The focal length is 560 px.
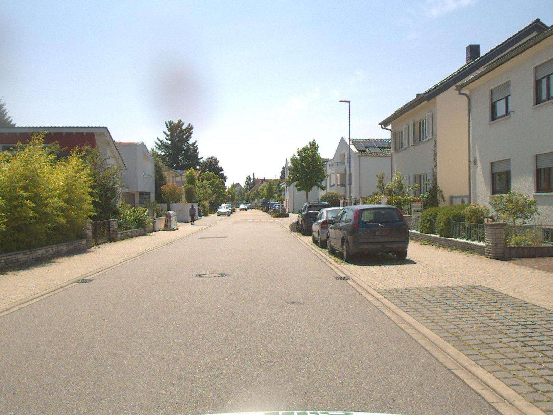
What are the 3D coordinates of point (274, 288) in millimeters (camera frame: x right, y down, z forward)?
(-32, 1498, 10775)

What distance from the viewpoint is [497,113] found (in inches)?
889

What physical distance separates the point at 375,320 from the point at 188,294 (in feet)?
12.2

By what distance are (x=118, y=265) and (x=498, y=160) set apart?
14.8m

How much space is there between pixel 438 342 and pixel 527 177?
1475cm

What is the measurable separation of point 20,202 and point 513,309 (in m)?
12.0

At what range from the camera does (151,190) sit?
57.3m

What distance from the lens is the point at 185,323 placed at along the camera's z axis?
300 inches

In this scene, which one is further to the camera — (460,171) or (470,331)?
(460,171)

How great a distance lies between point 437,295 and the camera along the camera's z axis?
31.8 ft

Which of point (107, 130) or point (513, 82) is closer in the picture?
point (513, 82)

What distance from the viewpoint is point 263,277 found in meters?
12.6

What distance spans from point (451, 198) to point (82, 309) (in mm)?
23145

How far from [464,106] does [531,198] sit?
423 inches

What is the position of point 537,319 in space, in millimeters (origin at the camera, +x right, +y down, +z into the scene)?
(3562, 1454, 7600)

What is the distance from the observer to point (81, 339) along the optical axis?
6695 millimetres

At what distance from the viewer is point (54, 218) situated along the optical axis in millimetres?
16891

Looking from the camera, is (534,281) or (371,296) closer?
(371,296)

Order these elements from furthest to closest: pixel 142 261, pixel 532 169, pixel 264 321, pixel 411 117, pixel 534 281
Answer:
pixel 411 117 → pixel 532 169 → pixel 142 261 → pixel 534 281 → pixel 264 321

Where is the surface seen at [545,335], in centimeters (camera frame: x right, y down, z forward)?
(320, 145, 662)

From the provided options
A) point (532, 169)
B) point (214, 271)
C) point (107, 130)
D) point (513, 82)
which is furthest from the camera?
point (107, 130)

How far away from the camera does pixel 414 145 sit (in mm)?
32384

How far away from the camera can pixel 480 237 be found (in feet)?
58.8
